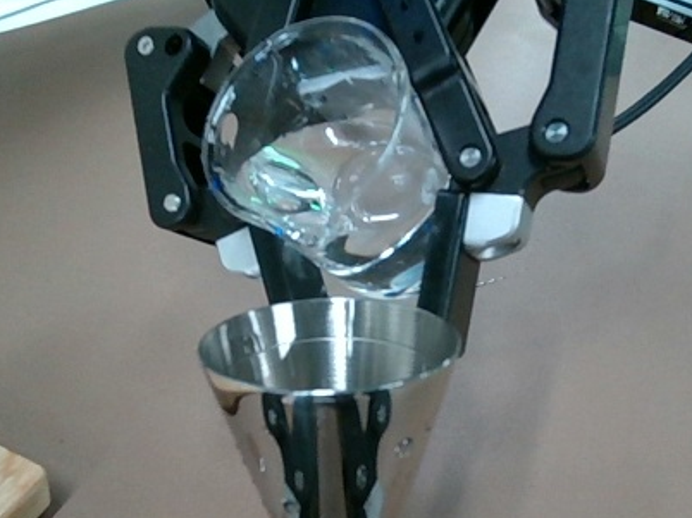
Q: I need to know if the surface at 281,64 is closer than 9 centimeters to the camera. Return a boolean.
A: false
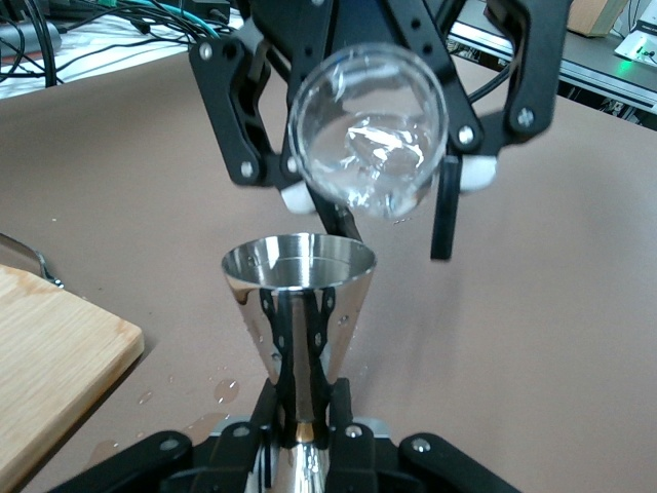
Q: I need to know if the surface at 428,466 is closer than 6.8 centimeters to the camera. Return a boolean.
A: false
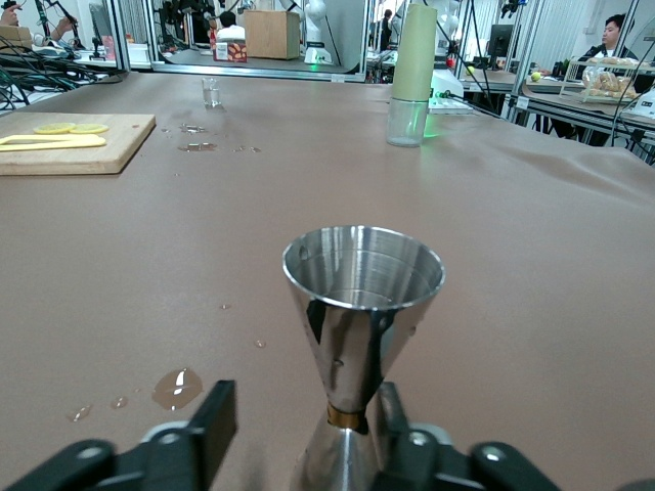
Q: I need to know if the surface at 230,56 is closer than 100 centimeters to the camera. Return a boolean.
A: false
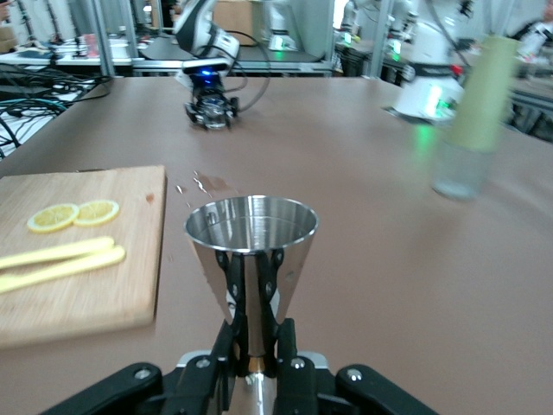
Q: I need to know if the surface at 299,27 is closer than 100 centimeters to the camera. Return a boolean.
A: false
